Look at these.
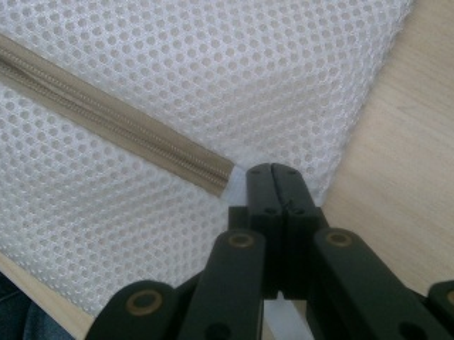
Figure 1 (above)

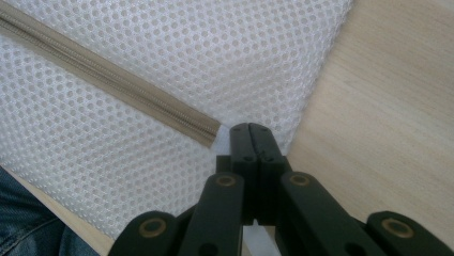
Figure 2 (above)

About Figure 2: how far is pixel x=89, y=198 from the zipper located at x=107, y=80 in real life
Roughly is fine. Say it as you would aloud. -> Sixty-three millimetres.
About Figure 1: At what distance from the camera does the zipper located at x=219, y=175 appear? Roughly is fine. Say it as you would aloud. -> One hundred millimetres.
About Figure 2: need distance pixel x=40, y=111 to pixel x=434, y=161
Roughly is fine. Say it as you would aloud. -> One hundred ninety-four millimetres.
